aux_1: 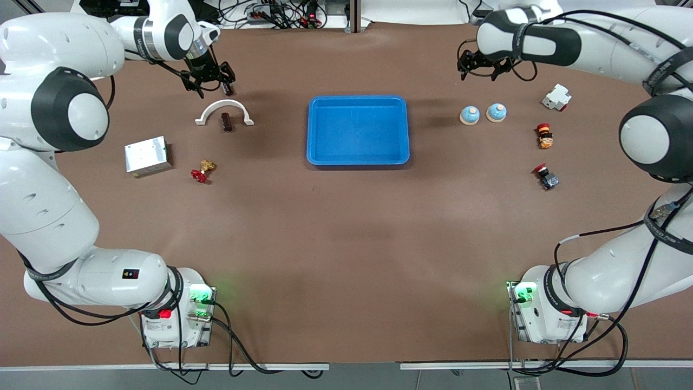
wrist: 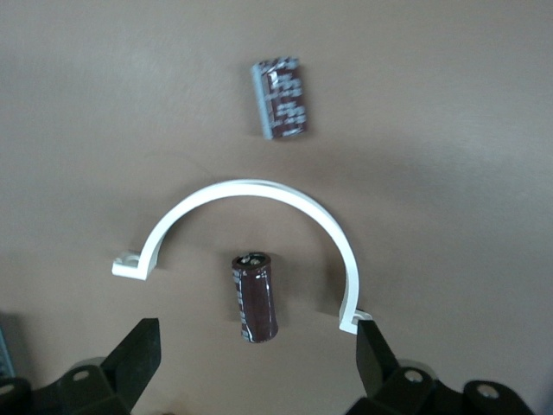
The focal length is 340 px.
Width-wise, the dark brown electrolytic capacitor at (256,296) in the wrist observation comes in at 25 mm.
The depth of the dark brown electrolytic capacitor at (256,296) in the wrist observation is 241 mm.
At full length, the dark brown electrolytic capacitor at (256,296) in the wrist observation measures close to 67 mm.
